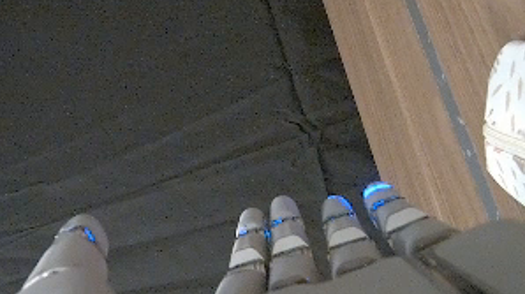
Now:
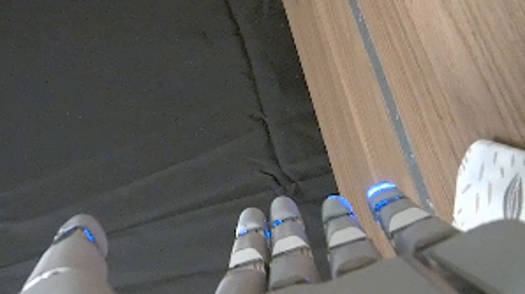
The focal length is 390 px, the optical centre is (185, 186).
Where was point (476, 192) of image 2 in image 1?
[507, 90]
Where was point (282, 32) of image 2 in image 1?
out of view
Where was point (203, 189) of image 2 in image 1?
[229, 141]
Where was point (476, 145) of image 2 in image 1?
[507, 46]
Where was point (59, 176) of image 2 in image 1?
[87, 138]
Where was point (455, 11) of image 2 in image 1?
out of view
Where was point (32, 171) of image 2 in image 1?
[61, 134]
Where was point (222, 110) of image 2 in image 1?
[245, 61]
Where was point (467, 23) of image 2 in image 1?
out of view
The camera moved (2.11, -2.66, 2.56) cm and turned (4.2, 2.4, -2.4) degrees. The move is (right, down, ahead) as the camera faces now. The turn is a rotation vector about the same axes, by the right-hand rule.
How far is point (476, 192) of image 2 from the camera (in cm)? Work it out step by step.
Same point in image 1: (507, 90)
Lens distortion: small, but non-square pixels can throw off triangulation
Depth ≈ 18.9 cm
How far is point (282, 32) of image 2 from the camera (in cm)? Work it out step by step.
Same point in image 1: out of view, so can't triangulate
Depth ≈ 73.4 cm
